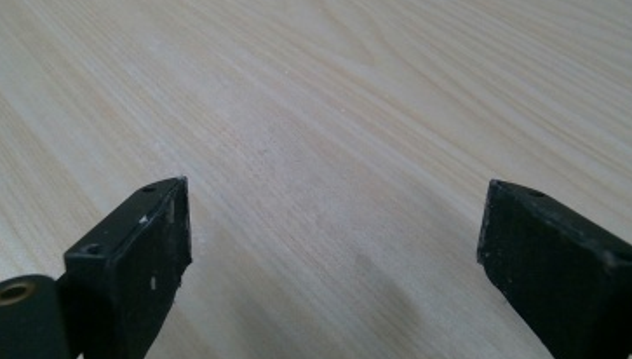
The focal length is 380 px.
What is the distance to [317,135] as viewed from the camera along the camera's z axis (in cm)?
15.7

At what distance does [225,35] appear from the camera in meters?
0.18

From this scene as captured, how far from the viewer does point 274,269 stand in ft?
0.42

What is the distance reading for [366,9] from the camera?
0.653ft

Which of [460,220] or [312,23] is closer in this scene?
[460,220]

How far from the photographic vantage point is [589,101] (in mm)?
185

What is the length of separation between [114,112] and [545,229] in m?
0.15

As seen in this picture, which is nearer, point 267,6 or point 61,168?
point 61,168

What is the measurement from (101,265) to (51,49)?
150 mm

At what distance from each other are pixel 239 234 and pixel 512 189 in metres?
0.09

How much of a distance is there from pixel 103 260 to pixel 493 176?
146mm

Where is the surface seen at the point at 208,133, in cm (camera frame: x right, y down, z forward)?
(-4.4, -1.9, 15.0)

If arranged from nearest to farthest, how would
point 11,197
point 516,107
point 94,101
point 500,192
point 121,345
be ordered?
point 121,345 < point 500,192 < point 11,197 < point 94,101 < point 516,107

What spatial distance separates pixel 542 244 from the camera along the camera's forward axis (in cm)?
8.1

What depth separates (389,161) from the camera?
15.5cm

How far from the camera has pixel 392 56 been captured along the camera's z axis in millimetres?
184

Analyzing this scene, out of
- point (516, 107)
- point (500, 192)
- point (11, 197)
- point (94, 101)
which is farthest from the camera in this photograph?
point (516, 107)

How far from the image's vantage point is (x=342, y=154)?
0.15 m

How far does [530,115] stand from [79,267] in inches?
7.28

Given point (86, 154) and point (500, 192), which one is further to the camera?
point (86, 154)

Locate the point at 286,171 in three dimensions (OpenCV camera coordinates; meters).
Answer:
(-0.012, -0.003, 0.147)

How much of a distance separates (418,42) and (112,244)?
17.4cm

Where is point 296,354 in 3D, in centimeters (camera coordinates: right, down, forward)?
(-0.6, 5.4, 11.7)
